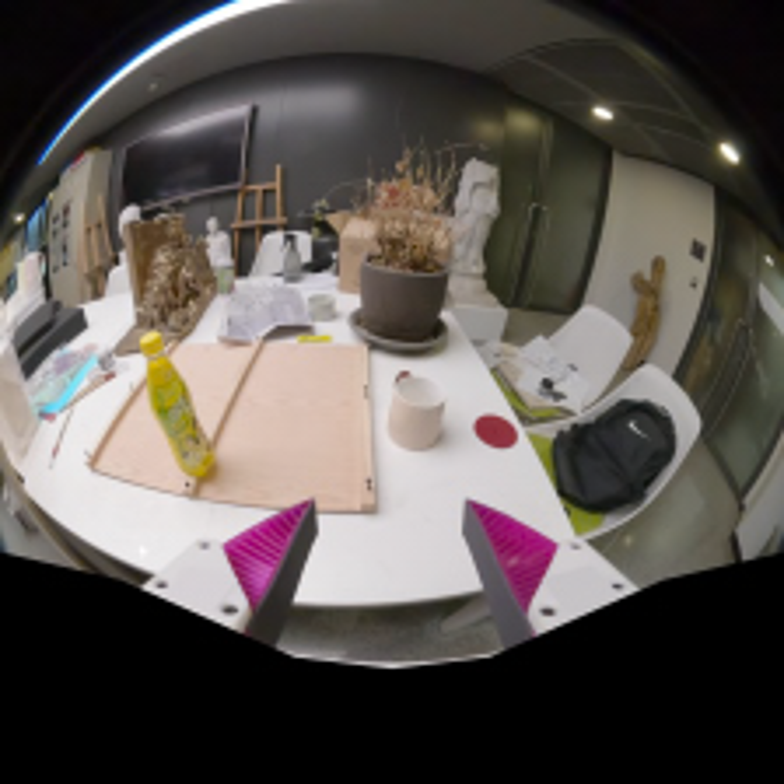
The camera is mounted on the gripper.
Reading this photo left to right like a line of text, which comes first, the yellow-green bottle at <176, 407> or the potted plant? The yellow-green bottle.
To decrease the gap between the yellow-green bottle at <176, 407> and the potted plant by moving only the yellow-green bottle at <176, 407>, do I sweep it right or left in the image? Right.
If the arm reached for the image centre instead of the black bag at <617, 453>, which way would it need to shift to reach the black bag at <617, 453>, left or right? Right.
